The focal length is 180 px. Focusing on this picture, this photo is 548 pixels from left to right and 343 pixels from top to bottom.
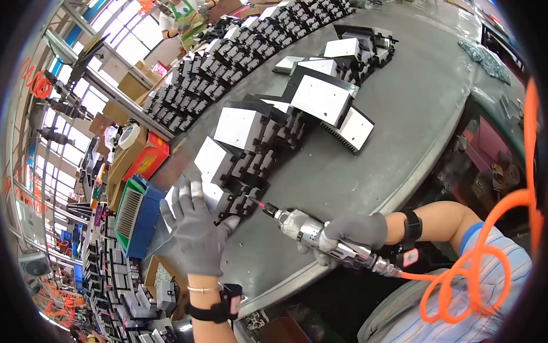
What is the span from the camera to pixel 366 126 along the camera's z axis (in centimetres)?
29.5

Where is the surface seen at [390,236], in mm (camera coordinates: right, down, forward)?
(164, 92, 202)

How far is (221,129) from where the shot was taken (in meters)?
0.302

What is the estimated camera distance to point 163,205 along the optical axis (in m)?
0.270

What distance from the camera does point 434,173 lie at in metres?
0.665

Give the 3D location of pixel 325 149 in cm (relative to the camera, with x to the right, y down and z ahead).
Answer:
(10.5, -4.4, 35.6)

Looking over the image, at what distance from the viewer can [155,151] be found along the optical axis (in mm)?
558

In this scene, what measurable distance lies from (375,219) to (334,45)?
400mm

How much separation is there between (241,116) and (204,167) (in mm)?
120

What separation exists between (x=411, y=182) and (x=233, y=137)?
334 millimetres

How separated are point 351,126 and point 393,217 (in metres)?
0.174

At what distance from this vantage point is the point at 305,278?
281 mm

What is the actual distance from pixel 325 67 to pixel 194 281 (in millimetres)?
428

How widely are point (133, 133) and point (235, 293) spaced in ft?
2.020

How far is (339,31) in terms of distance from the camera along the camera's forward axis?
0.374 m

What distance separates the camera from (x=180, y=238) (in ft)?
0.755

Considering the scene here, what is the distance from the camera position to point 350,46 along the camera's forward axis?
31.4 cm

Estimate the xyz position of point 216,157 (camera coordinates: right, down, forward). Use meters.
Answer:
(-0.102, -0.025, 0.305)
